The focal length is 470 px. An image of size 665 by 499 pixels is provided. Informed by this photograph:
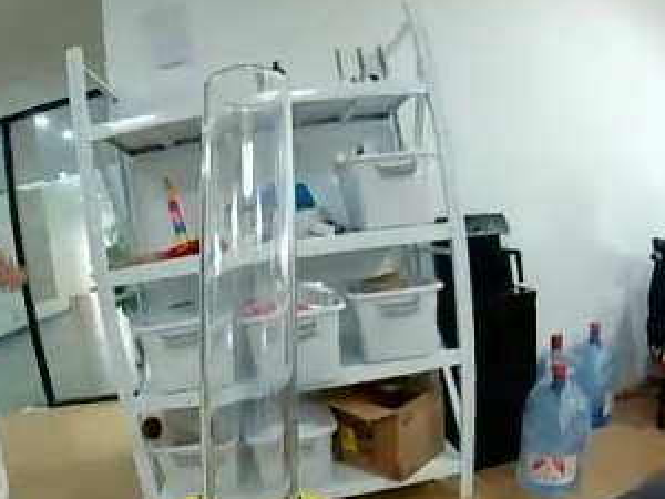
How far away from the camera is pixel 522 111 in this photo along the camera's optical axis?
199.9 centimetres

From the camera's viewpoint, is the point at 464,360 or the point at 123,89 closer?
the point at 464,360

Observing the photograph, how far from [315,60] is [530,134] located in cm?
101.2

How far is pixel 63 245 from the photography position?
3.00 m

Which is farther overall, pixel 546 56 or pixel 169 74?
pixel 546 56

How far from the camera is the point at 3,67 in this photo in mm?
2538

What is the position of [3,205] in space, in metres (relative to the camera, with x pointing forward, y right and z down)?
(2.921, -2.449, -0.443)

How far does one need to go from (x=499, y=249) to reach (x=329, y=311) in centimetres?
93.0

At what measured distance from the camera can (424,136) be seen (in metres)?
1.88

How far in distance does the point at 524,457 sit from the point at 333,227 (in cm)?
109.5

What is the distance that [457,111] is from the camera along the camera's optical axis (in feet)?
6.45

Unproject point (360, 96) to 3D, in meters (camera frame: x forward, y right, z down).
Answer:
(1.482, 0.100, -0.503)

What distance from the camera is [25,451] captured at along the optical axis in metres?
2.14

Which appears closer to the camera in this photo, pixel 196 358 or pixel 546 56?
pixel 196 358

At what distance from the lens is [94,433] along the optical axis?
7.871ft

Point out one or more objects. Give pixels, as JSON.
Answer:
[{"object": "clear glass test tube", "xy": [251, 324]}]

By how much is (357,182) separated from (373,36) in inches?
34.69

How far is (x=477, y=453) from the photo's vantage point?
66.96 inches
